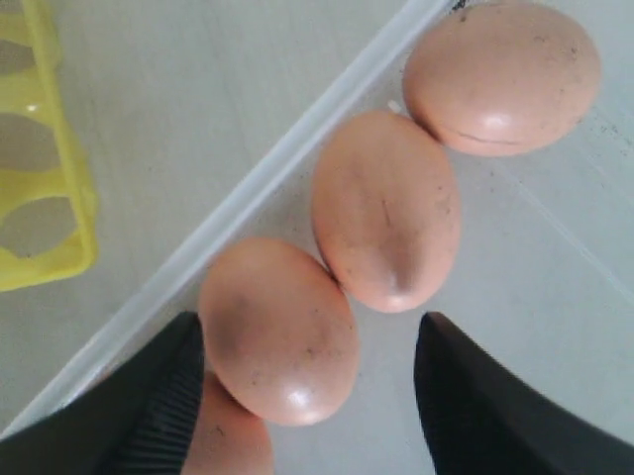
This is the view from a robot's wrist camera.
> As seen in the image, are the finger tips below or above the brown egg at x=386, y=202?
Below.
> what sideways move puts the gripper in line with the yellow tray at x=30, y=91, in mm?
Left by 90 mm.
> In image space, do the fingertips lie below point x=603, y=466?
No.
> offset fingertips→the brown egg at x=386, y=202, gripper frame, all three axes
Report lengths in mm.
Right by 19 mm, then up by 32 mm, then forward by 17 mm.
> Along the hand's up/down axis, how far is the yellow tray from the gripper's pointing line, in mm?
Up by 55 mm.
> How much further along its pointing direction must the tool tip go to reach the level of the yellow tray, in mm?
Approximately 60 mm.
